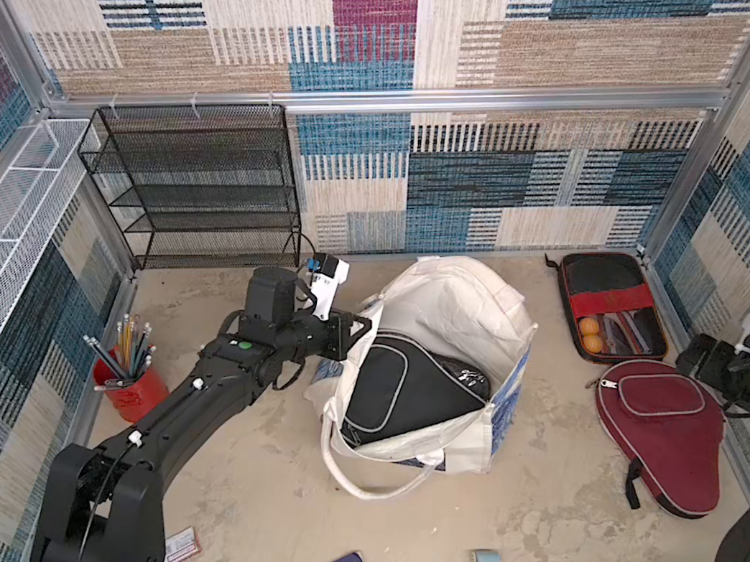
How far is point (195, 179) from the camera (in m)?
1.110
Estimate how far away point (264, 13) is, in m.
0.853
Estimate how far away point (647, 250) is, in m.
1.243
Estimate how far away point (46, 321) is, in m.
0.960
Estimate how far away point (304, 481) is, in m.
0.912
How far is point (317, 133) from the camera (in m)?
1.031
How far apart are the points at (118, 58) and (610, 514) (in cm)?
109.0
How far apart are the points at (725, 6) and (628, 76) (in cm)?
15.9
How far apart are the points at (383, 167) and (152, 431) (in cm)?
74.6
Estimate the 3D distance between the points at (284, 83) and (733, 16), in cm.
73.9
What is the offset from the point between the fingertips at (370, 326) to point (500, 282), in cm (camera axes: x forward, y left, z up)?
0.7, -20.4, 6.8
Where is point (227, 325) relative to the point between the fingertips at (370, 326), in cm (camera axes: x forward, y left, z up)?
-15.5, 18.1, 0.6
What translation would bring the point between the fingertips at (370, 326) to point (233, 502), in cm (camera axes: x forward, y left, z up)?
3.7, 22.1, -28.7
